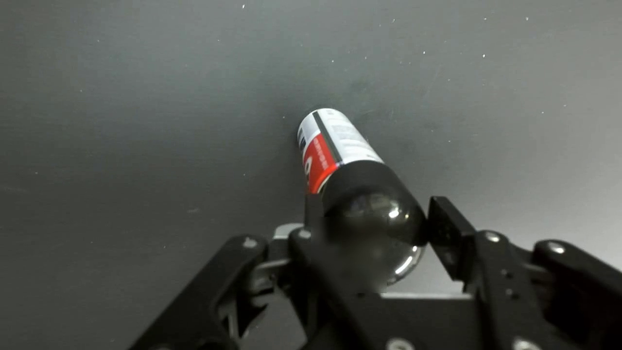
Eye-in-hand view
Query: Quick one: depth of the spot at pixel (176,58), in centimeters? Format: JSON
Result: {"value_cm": 30}
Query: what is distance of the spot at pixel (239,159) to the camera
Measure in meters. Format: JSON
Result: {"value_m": 0.34}
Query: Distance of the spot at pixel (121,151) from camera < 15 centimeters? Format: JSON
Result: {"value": false}
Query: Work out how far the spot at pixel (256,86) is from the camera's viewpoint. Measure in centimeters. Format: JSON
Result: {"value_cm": 32}
